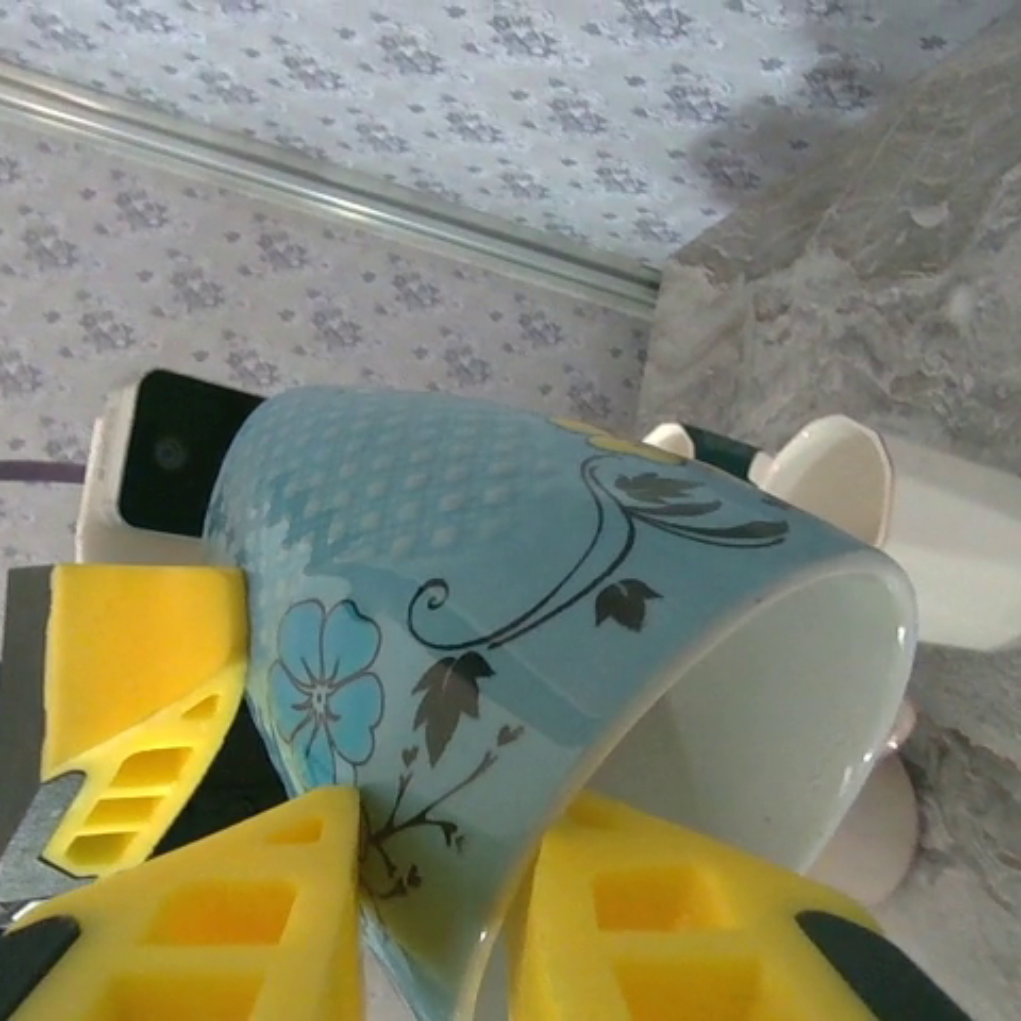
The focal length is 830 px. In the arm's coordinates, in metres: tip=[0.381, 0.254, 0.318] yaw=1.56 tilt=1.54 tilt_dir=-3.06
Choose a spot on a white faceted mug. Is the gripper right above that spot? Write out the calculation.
White faceted mug: pixel (968, 545)
Going straight down, the gripper lands: right of the picture
Gap right in the picture ≈ -0.019 m
Gap up in the picture ≈ 0.187 m
Picture right, in the arm's axes = (cos(yaw), sin(yaw)) = (cos(1.56), sin(1.56)) = (0.011, 1.000)
Picture up, in the arm's axes = (-sin(yaw), cos(yaw)) = (-1.000, 0.011)
Move = gap right * picture right + gap up * picture up = -0.019 * (0.011, 1.000) + 0.187 * (-1.000, 0.011) = (-0.187, -0.017) m
New position = tip + move = (0.381, 0.254) + (-0.187, -0.017) = (0.194, 0.237) m
Length of the move = sqrt((-0.187)^2 + (-0.017)^2) = 0.188 m
Lined up (within 0.02 m)? 0.188 >= 0.02, so no
